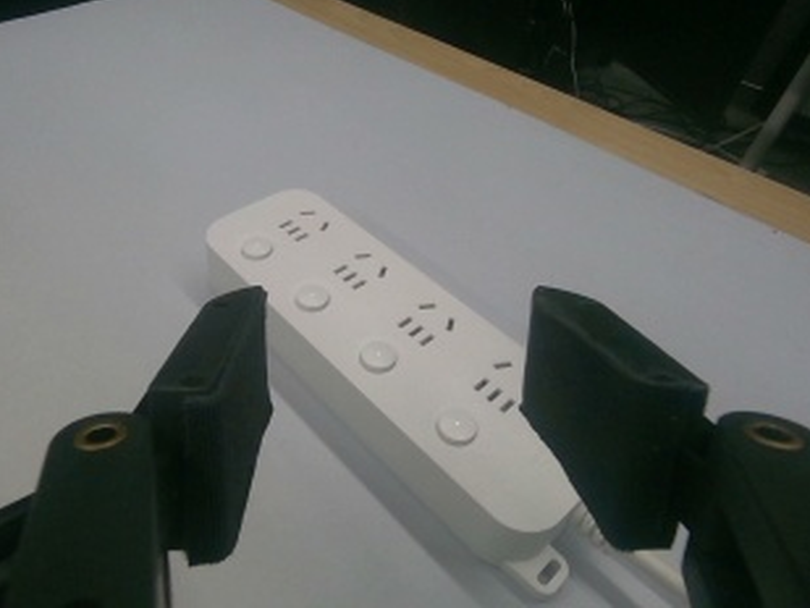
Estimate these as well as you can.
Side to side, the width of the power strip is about 7 centimeters.
